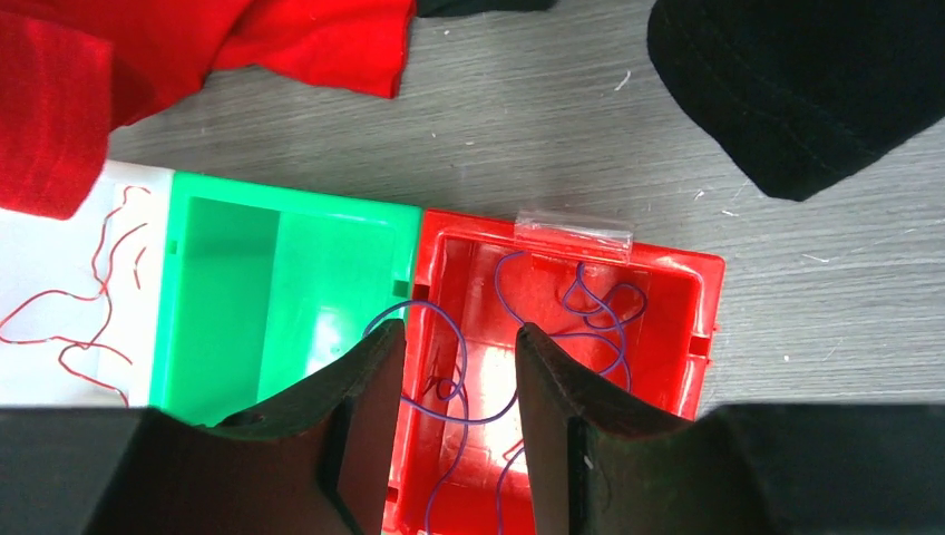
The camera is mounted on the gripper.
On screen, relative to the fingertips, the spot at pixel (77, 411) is lower.
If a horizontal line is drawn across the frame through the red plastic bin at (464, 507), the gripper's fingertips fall above it.
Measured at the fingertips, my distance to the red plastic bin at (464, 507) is 0.16m.
